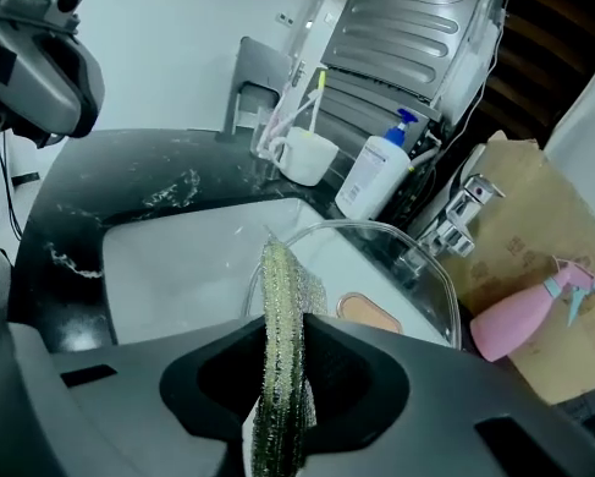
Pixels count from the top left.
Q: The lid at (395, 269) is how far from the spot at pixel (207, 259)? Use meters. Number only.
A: 0.290
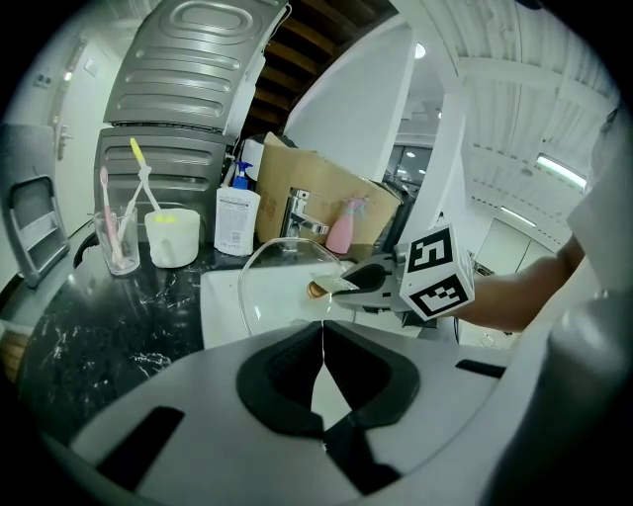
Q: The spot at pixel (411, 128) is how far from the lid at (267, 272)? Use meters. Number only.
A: 6.256
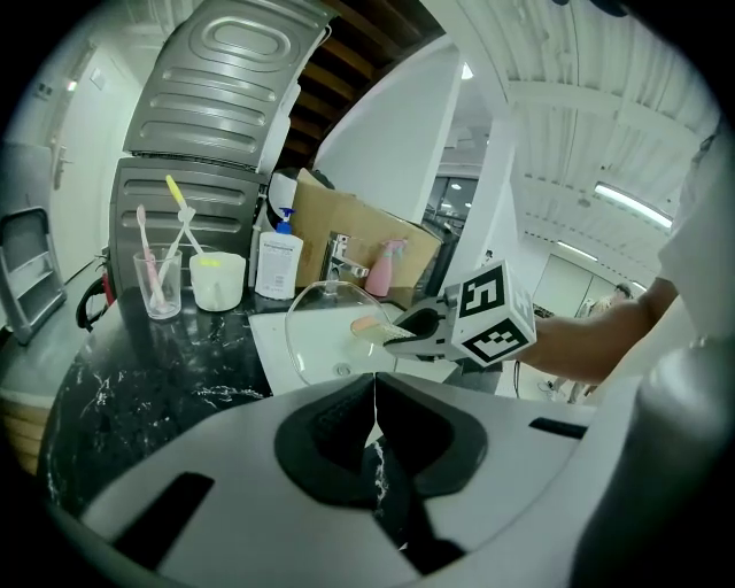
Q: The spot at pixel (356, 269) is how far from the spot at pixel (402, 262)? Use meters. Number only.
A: 0.374
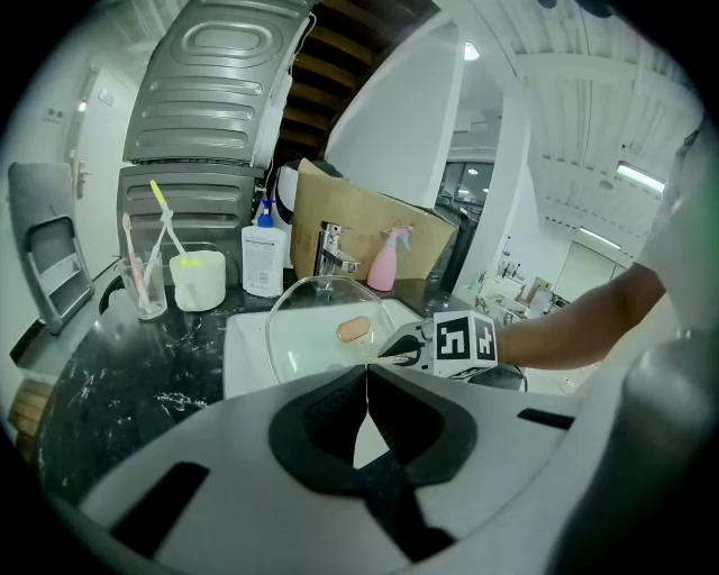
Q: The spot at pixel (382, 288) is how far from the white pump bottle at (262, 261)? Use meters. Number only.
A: 0.350
